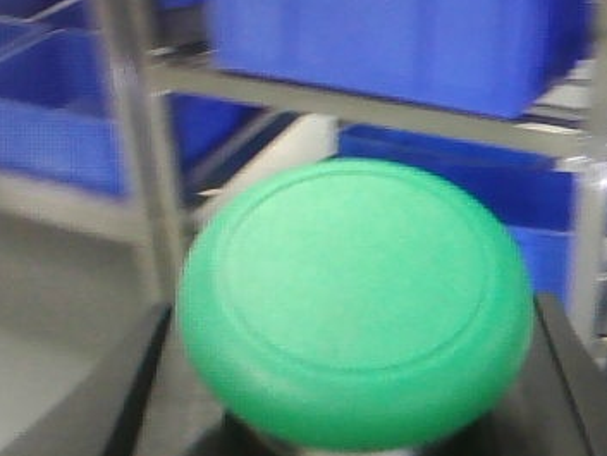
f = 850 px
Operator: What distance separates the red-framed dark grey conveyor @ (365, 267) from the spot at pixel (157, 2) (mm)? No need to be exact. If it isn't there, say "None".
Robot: None
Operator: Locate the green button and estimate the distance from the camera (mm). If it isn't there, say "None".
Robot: (356, 291), 90 mm
